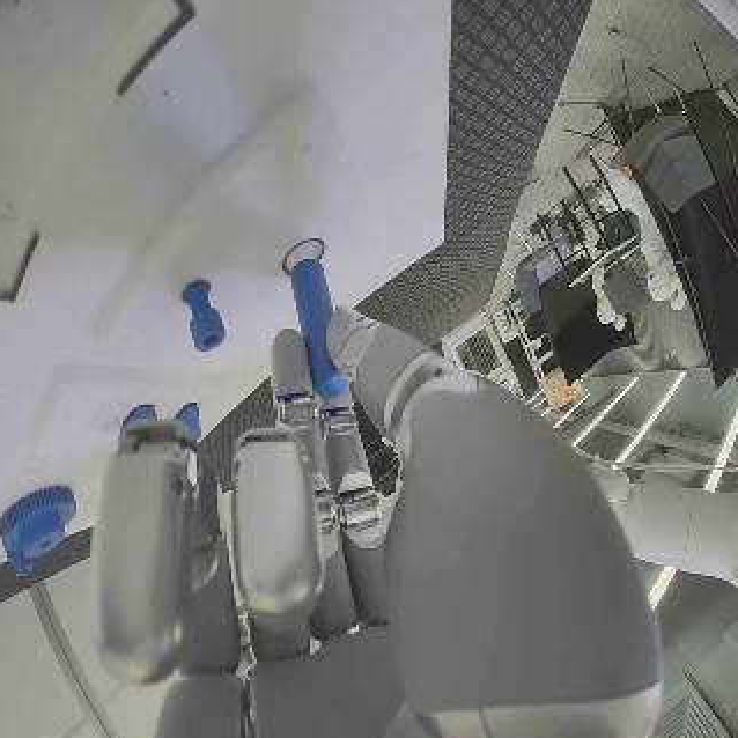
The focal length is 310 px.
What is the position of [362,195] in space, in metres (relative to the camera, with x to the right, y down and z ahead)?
(-0.005, -0.067, 0.144)

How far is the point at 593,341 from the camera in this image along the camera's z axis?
2.277 meters

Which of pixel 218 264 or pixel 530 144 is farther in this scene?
pixel 530 144

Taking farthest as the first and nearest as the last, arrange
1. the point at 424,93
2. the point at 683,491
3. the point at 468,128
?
the point at 683,491, the point at 468,128, the point at 424,93

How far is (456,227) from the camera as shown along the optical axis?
23.8 centimetres

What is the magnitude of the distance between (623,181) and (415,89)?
287.0 centimetres

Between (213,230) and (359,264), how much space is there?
10.6 cm

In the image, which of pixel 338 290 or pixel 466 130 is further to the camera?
pixel 338 290

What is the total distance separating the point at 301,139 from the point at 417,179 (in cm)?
7.7

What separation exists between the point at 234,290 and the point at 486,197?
0.184 m

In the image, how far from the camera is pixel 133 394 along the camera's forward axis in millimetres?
140

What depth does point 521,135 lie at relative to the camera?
0.165 meters

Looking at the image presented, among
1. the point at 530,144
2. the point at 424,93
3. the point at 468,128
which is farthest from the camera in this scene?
the point at 530,144

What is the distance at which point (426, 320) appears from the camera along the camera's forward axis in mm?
425

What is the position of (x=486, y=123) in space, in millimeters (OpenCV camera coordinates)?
(58, -108, 144)

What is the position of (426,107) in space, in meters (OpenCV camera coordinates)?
(0.021, -0.090, 0.118)

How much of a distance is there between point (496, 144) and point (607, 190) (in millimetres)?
2954

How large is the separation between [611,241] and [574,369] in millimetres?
991

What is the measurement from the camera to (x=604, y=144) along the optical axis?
1.555 meters

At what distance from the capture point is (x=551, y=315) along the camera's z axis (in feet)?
7.450

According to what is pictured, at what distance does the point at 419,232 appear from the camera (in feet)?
0.689

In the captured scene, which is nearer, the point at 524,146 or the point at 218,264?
the point at 218,264

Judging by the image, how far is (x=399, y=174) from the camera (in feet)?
0.480
